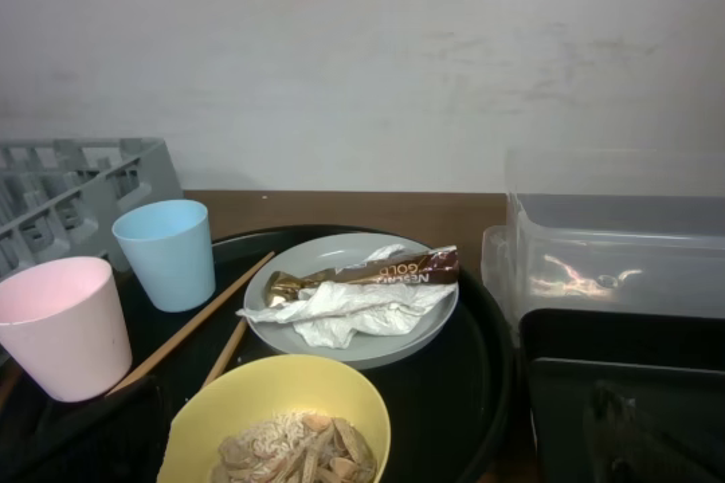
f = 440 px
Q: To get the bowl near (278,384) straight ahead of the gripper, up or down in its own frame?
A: For pointing at the bowl near (278,384), the required vertical shift in the end effector's frame is down.
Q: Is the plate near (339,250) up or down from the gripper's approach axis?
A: For pointing at the plate near (339,250), the required vertical shift in the gripper's frame is down.
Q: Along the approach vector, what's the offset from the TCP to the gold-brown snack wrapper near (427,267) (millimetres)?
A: Approximately 261 millimetres.
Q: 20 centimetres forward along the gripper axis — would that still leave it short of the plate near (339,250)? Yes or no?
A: yes
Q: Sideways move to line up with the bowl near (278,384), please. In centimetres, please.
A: Around 6.3 centimetres to the left.
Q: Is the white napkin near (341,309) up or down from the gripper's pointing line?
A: In the gripper's own frame, the vertical direction toward the white napkin near (341,309) is down.
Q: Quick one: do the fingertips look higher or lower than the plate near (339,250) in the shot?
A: In the shot, the fingertips appear lower than the plate near (339,250).
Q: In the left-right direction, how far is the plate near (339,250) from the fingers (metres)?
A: Just about 0.040 metres to the left.
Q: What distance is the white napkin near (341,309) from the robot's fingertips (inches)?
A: It's 10.2 inches.
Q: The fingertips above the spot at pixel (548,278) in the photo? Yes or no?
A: No.
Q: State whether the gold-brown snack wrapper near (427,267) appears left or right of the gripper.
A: Right, no doubt.
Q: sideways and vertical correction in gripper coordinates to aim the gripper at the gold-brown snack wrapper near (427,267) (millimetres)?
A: It's 44 millimetres to the right and 106 millimetres down.
